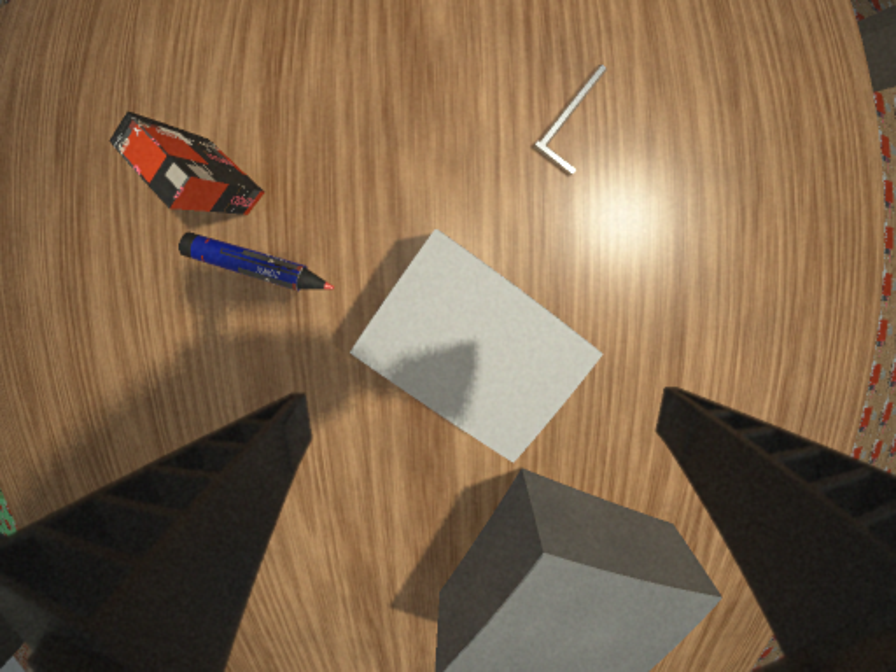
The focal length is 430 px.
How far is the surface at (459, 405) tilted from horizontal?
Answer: 0°.
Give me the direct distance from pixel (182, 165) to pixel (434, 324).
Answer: 14.1 centimetres.
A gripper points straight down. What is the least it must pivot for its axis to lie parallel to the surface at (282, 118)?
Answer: 90°.
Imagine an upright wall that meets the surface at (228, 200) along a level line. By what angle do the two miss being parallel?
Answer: 0°.
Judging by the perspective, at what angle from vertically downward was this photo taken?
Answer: 12°.
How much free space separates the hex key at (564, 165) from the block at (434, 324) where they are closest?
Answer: 7.1 centimetres.
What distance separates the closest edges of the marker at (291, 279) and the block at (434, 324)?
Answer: 3.1 centimetres.
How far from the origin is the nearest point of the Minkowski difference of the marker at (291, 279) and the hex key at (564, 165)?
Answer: 14.0 centimetres.
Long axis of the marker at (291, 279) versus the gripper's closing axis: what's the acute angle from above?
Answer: 18°.
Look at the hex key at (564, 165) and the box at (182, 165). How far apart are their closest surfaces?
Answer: 16.2 centimetres.
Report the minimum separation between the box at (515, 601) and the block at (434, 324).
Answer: 3.6 centimetres.
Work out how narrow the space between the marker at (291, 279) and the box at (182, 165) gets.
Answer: 1.9 centimetres.
